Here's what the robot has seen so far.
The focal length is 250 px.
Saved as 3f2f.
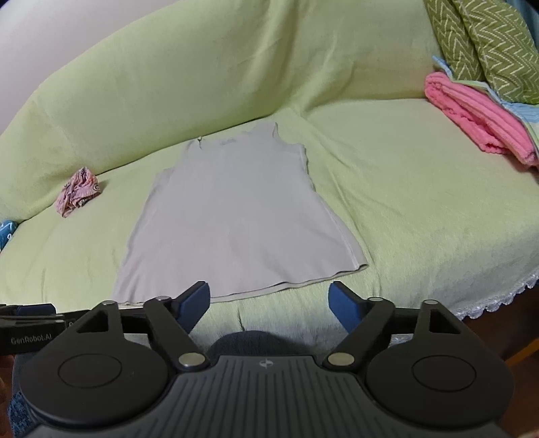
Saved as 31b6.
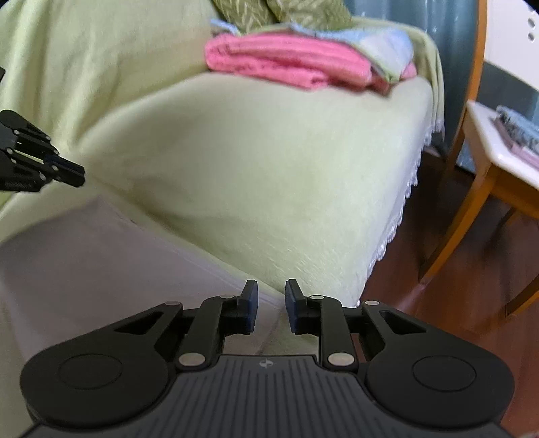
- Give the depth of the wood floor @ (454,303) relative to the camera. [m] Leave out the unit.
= 0.540
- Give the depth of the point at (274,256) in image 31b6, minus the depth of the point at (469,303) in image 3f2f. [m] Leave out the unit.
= -0.104
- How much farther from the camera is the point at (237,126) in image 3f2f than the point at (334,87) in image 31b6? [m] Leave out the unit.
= 0.312
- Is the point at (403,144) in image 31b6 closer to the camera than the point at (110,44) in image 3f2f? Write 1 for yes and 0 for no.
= 1
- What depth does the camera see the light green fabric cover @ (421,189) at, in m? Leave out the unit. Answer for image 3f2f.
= 0.360
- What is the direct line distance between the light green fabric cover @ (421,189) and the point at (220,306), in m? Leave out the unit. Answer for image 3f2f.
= 0.361
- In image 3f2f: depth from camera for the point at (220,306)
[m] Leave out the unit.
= 0.312
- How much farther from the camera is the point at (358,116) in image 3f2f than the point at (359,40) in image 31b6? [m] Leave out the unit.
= 0.242
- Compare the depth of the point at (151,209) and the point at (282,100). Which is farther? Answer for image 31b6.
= point at (282,100)
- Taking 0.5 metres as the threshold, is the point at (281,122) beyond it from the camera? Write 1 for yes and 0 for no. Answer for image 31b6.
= 0
